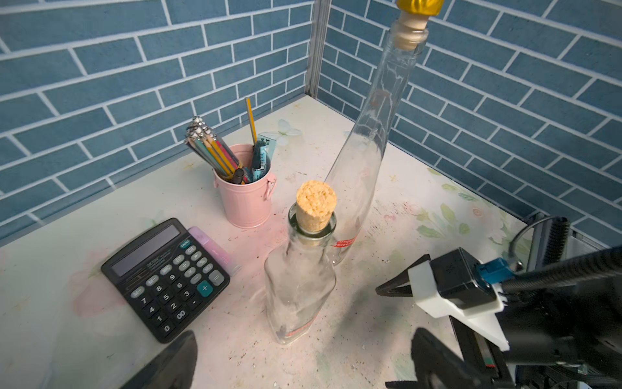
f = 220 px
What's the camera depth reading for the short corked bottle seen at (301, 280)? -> 17.4 centimeters from the camera.
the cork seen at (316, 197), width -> It measures about 2.0 centimeters.
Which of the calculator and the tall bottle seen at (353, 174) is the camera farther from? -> The calculator lies farther out.
